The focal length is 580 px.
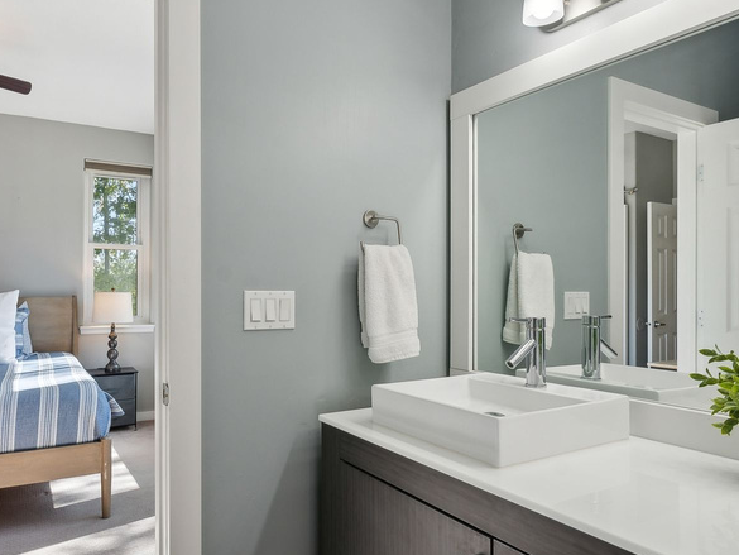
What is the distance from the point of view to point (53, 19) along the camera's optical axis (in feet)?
9.36

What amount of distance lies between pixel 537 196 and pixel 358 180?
531mm

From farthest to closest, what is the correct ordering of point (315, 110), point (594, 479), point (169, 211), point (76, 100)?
1. point (76, 100)
2. point (315, 110)
3. point (169, 211)
4. point (594, 479)

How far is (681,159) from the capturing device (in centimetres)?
140

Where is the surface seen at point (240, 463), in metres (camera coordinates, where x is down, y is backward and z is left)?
(0.50, -1.53, 0.35)

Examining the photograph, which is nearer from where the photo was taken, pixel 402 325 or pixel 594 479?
pixel 594 479

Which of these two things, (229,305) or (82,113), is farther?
(82,113)

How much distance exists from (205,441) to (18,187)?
389cm

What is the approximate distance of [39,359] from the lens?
387cm

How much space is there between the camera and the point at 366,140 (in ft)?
5.87

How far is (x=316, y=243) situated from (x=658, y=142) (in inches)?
34.8

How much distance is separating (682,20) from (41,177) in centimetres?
455

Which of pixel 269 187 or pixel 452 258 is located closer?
pixel 269 187

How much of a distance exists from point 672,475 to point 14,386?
2986 millimetres

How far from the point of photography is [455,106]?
1953 mm

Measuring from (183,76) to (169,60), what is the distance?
50mm

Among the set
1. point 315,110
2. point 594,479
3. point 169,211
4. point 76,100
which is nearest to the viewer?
point 594,479

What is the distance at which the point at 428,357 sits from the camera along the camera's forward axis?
1.93 m

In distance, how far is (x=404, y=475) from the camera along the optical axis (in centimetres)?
128

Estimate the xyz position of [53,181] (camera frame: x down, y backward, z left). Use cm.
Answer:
(-78, -451, 258)

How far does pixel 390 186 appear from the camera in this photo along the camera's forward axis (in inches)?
72.6

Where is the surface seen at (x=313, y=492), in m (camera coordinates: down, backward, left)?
(0.63, -1.66, 0.17)

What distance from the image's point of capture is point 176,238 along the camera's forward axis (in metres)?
1.43
